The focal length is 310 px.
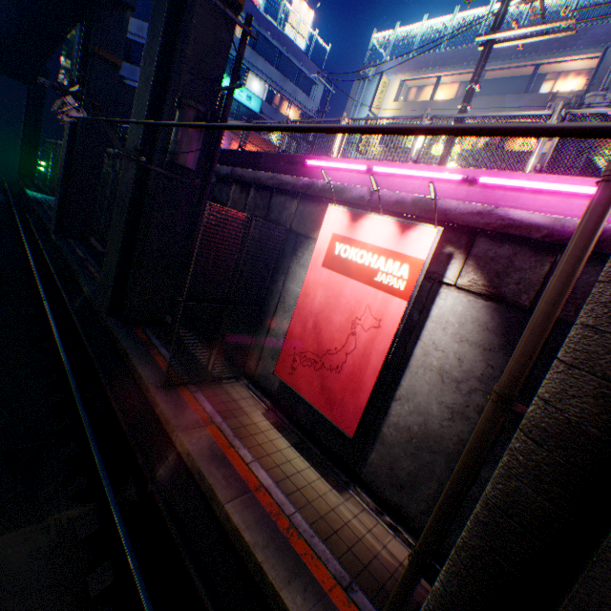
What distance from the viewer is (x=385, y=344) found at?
229 inches

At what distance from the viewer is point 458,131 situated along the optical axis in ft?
3.61

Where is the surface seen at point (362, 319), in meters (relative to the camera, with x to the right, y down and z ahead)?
(1.15, 0.28, 6.18)

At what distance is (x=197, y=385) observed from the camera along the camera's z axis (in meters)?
8.62

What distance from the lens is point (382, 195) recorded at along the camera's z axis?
659 cm

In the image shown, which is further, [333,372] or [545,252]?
[333,372]

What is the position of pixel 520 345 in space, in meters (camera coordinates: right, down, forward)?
(2.42, 0.45, 3.43)

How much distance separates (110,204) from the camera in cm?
2127

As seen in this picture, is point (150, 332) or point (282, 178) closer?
point (282, 178)

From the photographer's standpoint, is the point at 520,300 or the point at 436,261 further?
the point at 436,261

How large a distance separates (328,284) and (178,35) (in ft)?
30.2

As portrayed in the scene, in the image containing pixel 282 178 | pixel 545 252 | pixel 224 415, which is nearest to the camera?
pixel 545 252

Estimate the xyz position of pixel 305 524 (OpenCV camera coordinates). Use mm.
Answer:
(-9, 3964, 5527)

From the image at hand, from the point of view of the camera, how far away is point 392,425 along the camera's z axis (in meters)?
6.30

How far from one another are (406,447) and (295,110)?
3599cm

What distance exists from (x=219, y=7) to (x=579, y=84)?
18841 mm

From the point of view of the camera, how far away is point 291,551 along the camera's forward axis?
5.00m

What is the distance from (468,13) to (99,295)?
26.3 meters

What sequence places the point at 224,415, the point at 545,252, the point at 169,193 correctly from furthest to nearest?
1. the point at 169,193
2. the point at 224,415
3. the point at 545,252

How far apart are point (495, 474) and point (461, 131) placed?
3.52m

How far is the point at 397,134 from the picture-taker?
1274 millimetres

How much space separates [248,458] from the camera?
6609 mm

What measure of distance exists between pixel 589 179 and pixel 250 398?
862 cm
